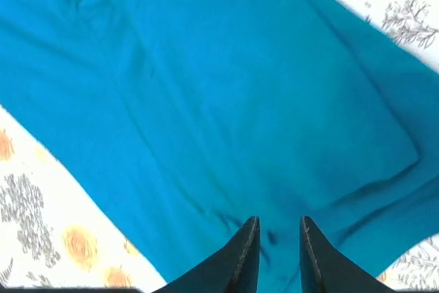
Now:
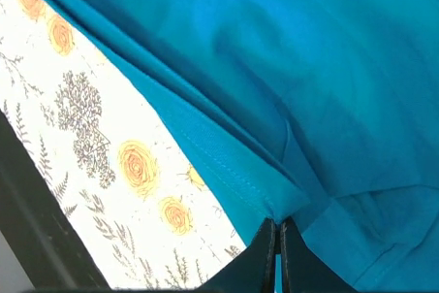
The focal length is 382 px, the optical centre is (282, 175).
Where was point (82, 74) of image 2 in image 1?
[23, 176]
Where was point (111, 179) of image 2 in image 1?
[57, 258]
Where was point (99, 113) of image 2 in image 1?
[41, 205]
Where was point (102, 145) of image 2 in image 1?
[45, 231]
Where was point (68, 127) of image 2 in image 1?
[11, 220]
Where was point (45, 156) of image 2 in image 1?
out of view
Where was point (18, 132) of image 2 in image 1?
out of view
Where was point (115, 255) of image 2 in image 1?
out of view
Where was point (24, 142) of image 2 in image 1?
out of view
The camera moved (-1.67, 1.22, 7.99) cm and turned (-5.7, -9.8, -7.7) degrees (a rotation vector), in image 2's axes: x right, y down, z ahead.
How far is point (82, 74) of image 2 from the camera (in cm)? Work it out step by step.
Match in image 1: (23, 176)
Lens distortion: small
Without the rotation = (23, 176) rotated by (5.7, 9.8, 7.7) degrees = (112, 112)
Parallax in y = 112 - 74 = 38 px
Pixels from centre = 112 - 175 = -63 px
Depth = (focal length · move down - pixels from centre · move ahead) / parallax = (382 · 1.22 - (-63) · 7.99) / 38 = (466.04 - (-503.37)) / 38 = 969.41 / 38 = 25.5 cm
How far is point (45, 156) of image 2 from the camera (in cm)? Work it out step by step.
Match in image 1: out of view, so can't triangulate
Depth by eye ≈ 30.8 cm
